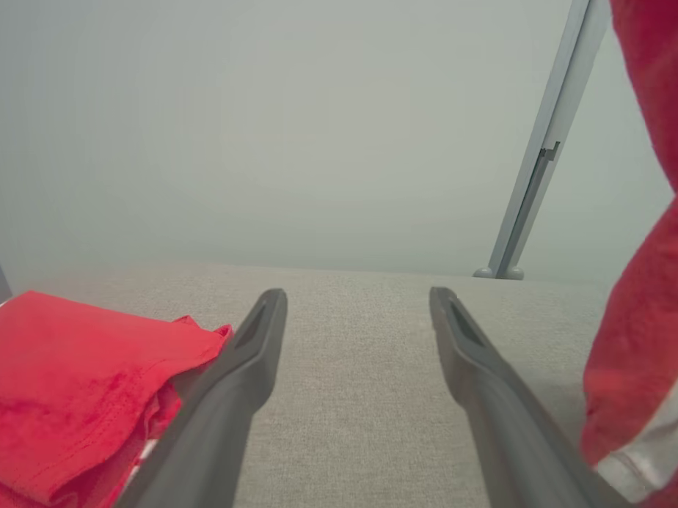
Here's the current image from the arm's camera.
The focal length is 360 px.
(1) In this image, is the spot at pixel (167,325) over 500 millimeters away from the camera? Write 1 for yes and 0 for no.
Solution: 0
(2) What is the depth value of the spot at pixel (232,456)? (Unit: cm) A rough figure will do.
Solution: Approximately 7 centimeters.
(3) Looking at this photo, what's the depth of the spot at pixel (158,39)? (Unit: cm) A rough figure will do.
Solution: That's 54 centimeters.
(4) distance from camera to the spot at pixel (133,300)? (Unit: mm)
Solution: Close to 346 millimeters.
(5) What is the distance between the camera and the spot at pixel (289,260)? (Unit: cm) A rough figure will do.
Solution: Its depth is about 71 centimeters.
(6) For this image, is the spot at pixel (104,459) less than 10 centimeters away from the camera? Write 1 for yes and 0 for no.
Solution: 0
